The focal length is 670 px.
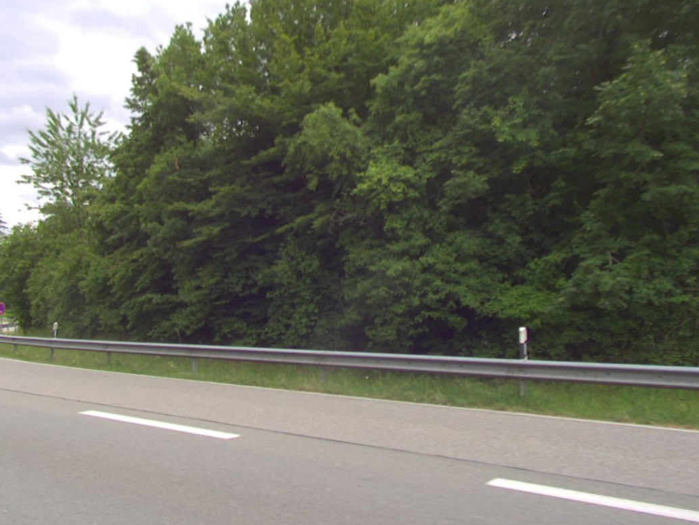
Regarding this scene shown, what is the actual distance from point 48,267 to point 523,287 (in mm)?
24998

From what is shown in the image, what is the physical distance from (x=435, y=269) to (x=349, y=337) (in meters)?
5.40

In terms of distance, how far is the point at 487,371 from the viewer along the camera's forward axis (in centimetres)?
1135

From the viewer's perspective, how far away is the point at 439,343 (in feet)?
50.5

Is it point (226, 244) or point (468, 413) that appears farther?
point (226, 244)

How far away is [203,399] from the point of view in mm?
11211

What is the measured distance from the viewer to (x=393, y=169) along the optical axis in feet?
47.4

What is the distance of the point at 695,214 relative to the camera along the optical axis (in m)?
14.2

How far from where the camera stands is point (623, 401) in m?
12.3

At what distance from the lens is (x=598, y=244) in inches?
517

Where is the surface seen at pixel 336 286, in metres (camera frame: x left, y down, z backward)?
(0.36, 0.60, -17.08)

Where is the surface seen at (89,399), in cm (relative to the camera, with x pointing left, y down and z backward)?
(430, 219, -1063)

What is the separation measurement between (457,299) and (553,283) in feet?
7.19

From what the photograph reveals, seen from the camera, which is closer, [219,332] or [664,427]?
[664,427]

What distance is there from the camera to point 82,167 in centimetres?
3315

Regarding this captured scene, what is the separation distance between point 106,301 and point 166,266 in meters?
5.61

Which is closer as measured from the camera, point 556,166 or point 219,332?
point 556,166

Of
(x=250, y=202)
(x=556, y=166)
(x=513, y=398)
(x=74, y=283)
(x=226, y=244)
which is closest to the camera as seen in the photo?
(x=513, y=398)

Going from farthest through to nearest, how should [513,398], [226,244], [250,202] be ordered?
[226,244], [250,202], [513,398]

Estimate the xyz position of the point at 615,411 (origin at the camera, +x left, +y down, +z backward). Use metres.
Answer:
(-3.84, 2.13, -10.31)

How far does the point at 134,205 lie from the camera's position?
22895mm

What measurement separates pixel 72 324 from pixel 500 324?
1968cm

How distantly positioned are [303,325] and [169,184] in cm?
562
